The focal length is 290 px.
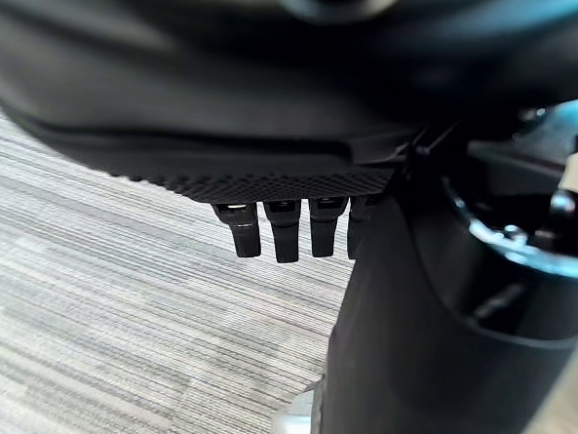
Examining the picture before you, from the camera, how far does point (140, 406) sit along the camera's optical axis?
0.59 m

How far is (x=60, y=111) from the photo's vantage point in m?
0.06

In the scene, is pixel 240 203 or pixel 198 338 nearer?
pixel 240 203

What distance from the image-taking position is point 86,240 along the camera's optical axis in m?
0.74

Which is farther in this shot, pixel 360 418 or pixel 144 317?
pixel 144 317

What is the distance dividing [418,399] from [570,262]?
0.137 feet

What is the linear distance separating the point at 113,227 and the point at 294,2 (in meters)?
0.82

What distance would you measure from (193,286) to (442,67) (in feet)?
2.29

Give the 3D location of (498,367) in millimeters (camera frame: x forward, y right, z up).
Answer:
(54, 40, -29)

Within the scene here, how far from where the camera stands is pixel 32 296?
2.251 feet

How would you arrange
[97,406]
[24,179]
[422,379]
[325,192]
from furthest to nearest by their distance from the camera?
1. [24,179]
2. [97,406]
3. [325,192]
4. [422,379]

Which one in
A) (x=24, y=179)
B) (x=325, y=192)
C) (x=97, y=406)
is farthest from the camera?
(x=24, y=179)

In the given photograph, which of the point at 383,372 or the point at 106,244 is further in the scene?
the point at 106,244

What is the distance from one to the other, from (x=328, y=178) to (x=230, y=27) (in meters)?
0.04

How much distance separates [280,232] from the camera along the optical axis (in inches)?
6.74

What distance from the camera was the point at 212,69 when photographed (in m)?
0.05

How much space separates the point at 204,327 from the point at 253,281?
0.14 m

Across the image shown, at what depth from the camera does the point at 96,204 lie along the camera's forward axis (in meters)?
0.78

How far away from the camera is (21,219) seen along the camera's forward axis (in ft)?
2.54

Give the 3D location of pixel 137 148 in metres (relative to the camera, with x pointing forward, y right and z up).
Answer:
(0.065, -0.032, 0.014)

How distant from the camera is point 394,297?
6.7 centimetres

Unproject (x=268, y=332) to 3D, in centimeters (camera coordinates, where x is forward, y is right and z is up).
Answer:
(63.4, -4.3, -24.8)

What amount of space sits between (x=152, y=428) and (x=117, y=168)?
68.6 cm
